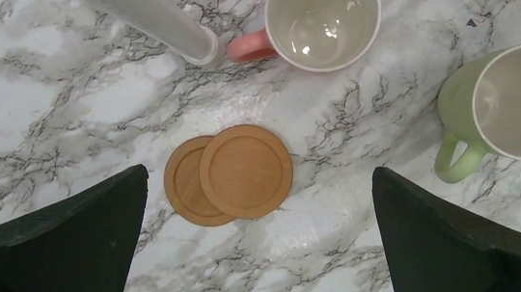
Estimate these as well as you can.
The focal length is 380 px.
If I want to set a napkin beside the pale green mug at (511, 103) on the side facing the pink mug at (323, 13), which side of the pale green mug at (511, 103) is that in the image, right or left? left
Which side of the pink mug at (323, 13) is the pale green mug at (511, 103) not on, right or left? left
